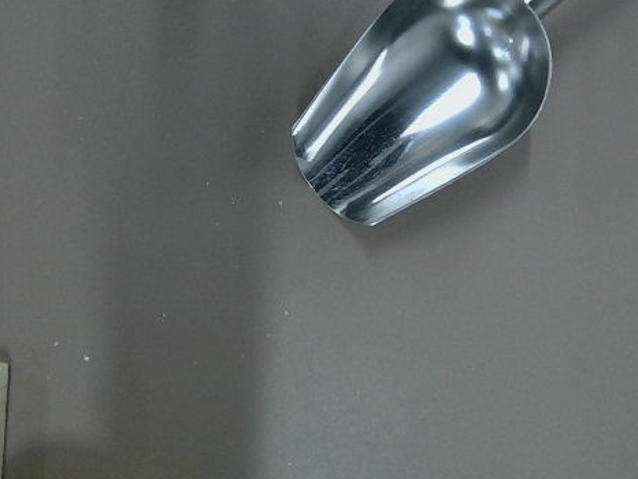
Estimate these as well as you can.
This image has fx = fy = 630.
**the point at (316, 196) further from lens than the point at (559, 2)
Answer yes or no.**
yes

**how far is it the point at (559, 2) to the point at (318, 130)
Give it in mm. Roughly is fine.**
143 mm

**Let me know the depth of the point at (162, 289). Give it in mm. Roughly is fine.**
373 mm

